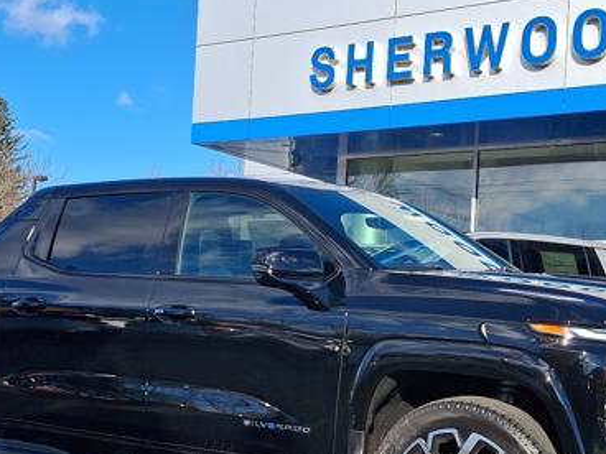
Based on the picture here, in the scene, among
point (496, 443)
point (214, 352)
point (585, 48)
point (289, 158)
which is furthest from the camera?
point (289, 158)

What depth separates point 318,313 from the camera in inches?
159

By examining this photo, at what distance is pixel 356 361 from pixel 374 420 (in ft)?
1.01

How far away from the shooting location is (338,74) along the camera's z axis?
13242mm

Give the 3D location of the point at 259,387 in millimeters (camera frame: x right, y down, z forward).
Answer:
(-197, 725, 4104)

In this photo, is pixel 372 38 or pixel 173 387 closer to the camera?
pixel 173 387

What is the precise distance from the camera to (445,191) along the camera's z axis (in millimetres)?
14363

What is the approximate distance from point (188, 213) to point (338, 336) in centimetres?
123

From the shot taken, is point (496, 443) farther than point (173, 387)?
No

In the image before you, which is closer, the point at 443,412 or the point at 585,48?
the point at 443,412

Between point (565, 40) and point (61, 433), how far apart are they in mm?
8731

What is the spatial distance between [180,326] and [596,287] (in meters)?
1.91

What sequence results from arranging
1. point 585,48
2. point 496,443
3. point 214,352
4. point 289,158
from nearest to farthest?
point 496,443
point 214,352
point 585,48
point 289,158

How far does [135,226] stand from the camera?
4.92 m

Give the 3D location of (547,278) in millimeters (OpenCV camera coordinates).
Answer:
(1099, 234, 4123)

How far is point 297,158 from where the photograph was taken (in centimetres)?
1555

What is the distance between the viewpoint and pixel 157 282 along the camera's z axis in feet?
15.1

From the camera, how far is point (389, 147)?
1452 cm

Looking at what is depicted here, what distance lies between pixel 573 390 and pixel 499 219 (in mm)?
10611

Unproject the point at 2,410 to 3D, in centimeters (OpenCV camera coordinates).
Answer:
(-165, 101, 498)

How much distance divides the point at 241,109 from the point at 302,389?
1041 centimetres

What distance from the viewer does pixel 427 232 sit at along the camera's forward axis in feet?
16.3

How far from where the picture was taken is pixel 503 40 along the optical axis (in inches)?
467
